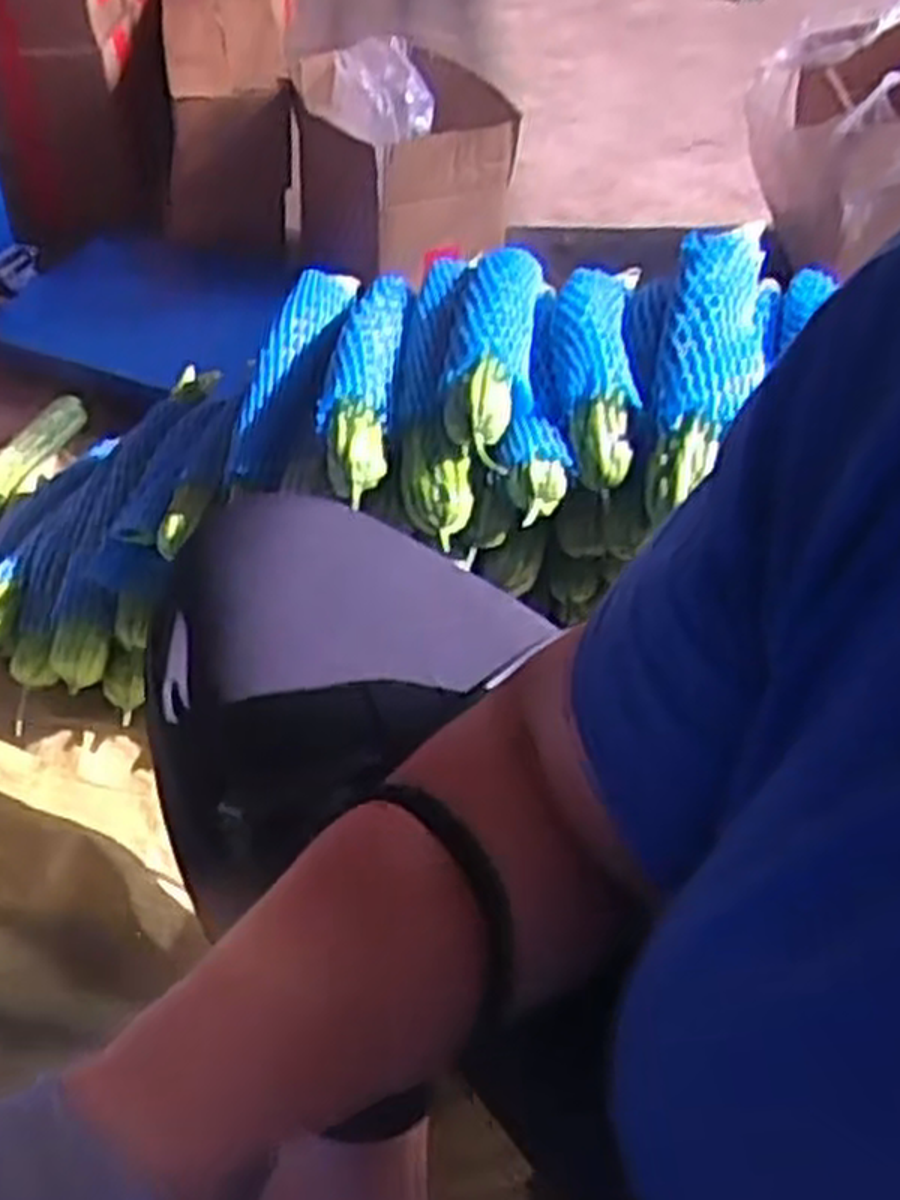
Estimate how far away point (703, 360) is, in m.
0.811
